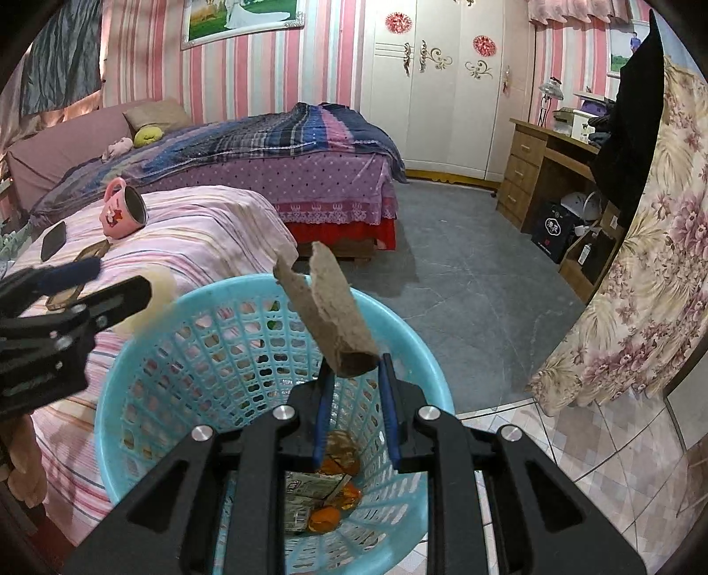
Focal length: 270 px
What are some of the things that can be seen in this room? There are beds with covers, a blue basket, a cardboard tube, a pink mug, a wardrobe, a wooden desk, a floral curtain and a framed picture.
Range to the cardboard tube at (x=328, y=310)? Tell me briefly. About 9.7cm from the camera.
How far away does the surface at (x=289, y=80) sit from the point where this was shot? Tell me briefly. Roughly 205.4cm.
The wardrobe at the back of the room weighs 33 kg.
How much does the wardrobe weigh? 33 kg
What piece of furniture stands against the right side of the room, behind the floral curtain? It is a wooden desk with drawers.
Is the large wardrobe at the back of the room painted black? No, the wardrobe is white or cream.
